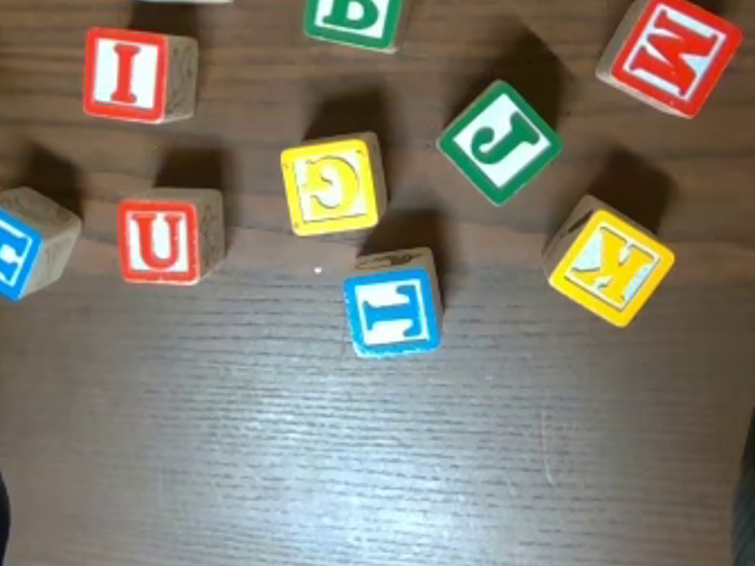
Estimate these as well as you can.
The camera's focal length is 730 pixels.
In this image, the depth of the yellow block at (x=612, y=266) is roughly 0.24 m.
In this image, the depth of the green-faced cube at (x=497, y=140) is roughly 0.24 m.
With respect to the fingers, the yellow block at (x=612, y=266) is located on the right.
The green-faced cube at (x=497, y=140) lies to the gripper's right.
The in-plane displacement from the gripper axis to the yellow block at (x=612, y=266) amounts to 0.09 m right and 0.04 m down.
